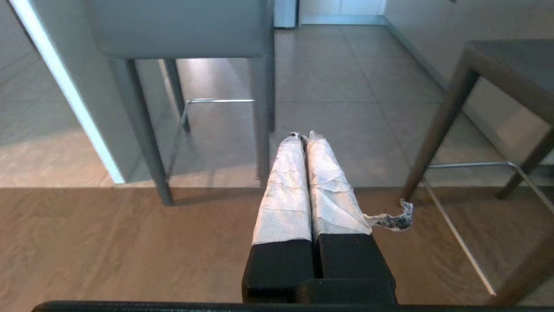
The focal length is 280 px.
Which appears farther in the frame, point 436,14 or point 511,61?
point 436,14

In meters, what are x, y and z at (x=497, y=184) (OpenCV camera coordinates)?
(0.840, 0.096, 1.071)

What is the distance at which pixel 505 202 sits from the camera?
1.01 meters

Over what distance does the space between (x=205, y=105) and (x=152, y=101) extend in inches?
10.43

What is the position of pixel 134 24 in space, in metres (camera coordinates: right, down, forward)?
(-0.299, -0.280, 0.576)

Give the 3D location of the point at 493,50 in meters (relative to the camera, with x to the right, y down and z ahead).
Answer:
(0.454, -0.230, 0.591)

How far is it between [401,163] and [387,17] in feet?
5.36

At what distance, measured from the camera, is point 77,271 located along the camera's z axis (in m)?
0.81

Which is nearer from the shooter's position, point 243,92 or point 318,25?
point 243,92

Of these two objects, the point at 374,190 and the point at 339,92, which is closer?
the point at 374,190

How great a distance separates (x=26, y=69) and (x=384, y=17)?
260.6 cm

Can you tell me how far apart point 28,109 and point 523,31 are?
7.241 ft

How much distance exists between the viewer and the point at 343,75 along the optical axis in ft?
5.64

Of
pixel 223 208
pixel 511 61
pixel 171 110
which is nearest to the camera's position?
pixel 511 61

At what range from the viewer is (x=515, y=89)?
52.0cm

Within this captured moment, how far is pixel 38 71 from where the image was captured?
1711 mm

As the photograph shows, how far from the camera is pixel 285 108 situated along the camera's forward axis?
145.3cm

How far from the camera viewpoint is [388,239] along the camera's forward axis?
35.50 inches

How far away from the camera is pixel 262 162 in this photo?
2.822 feet

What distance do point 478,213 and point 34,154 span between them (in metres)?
1.75

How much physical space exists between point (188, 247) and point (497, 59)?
0.92 metres

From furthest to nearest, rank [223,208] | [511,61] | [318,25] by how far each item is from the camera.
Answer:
[318,25]
[223,208]
[511,61]

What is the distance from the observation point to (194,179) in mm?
1079
